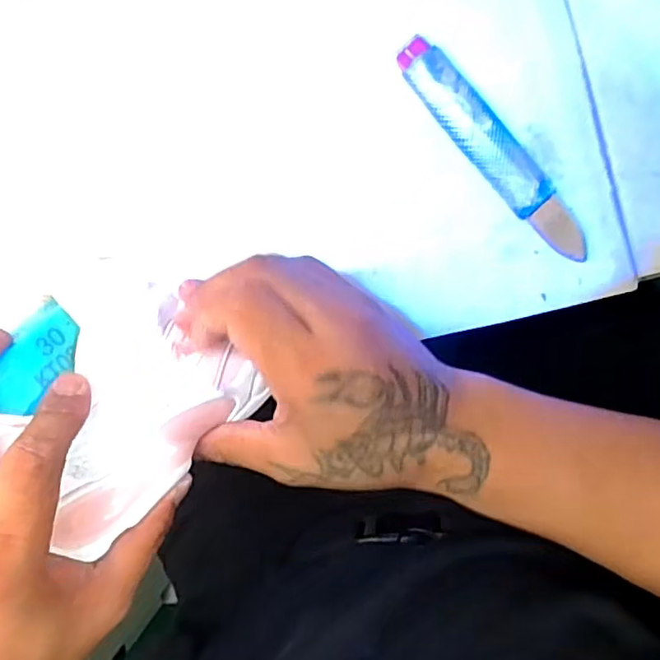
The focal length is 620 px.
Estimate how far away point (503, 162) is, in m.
0.367
